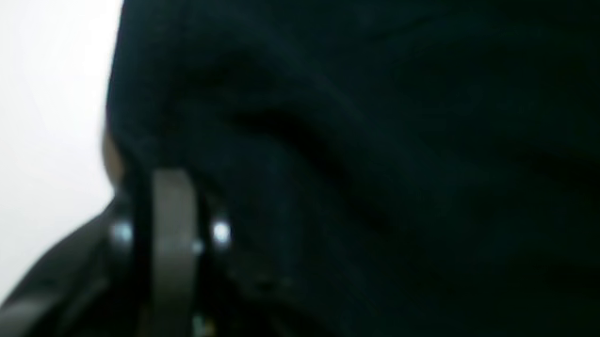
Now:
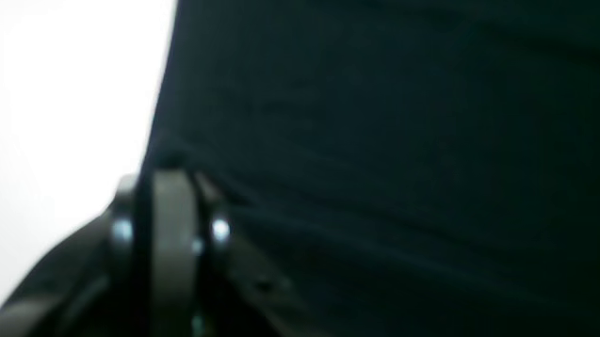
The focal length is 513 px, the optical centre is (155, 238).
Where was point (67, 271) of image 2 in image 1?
on the gripper
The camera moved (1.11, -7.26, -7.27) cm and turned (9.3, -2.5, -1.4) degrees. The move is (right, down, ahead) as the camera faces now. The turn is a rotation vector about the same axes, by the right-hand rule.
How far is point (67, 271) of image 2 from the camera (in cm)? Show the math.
Same point in image 1: it moves with the camera, so can't triangulate
Depth ≈ 9.0 cm
